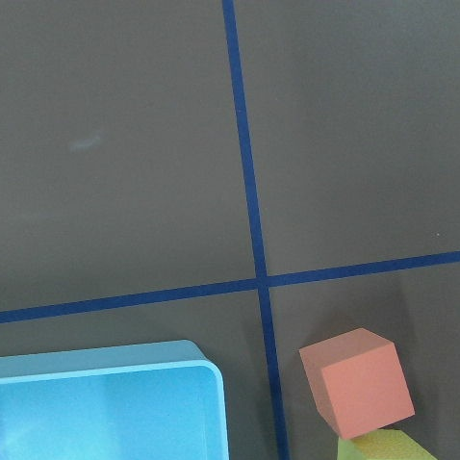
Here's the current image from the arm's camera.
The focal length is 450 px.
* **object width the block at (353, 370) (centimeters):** 7.8
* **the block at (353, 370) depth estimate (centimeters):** 35.5
